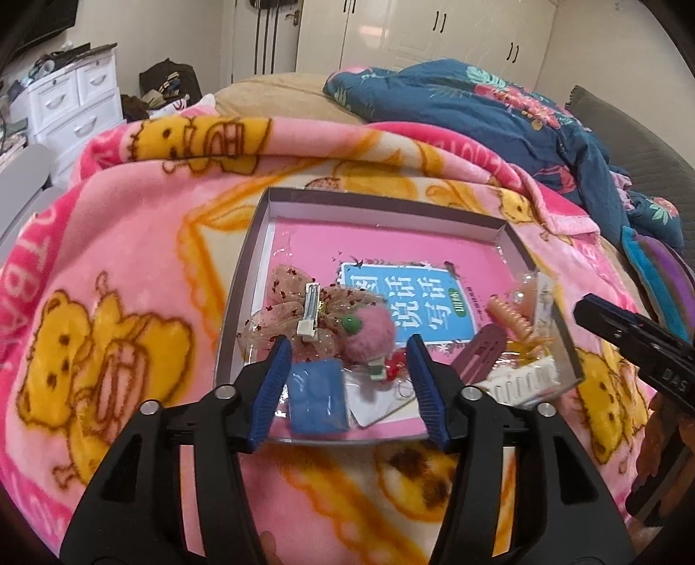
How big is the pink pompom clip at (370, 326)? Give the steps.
Physical span ~ 3.8 cm
Opposite edges: (369, 363), (372, 305)
Span in the image = sqrt((372 - 369)**2 + (363 - 305)**2) = 58 px
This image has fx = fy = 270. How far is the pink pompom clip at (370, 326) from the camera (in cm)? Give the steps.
Distance = focal length * physical span / span in the image = 270 * 3.8 / 58 = 17.7 cm
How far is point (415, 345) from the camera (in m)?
0.108
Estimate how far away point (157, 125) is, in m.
0.259
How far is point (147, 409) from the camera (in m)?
0.061
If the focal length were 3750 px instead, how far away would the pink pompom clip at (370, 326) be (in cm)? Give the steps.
Distance = focal length * physical span / span in the image = 3750 * 3.8 / 58 = 245.7 cm
